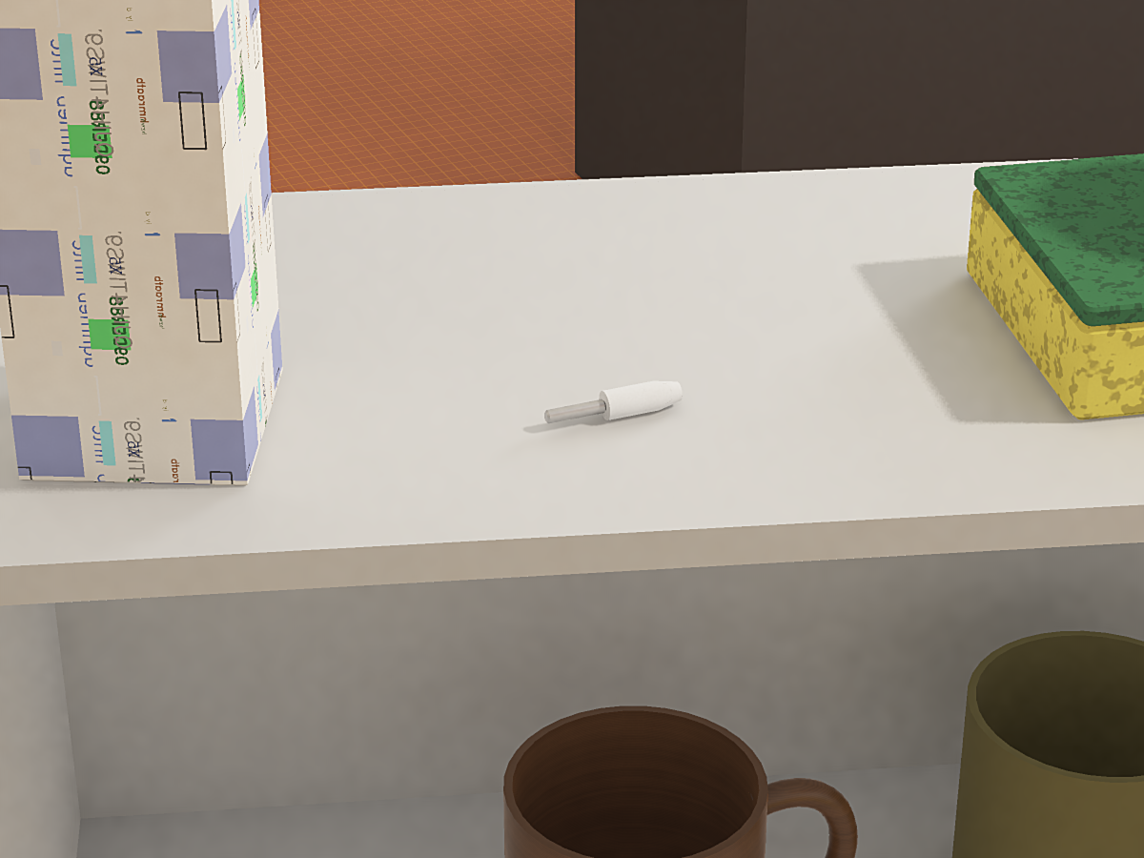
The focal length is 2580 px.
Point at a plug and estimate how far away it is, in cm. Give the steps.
Pixel: (622, 401)
Edge pixels: (544, 417), (681, 390)
Size in the image = sqrt((681 - 544)^2 + (417 - 390)^2) = 140 px
True size ≈ 4.1 cm
Depth = focal length * true size / size in the image = 2580 * 4.1 / 140 = 75.6 cm
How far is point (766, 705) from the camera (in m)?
0.997
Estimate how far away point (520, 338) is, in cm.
78.2
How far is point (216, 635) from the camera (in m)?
0.956
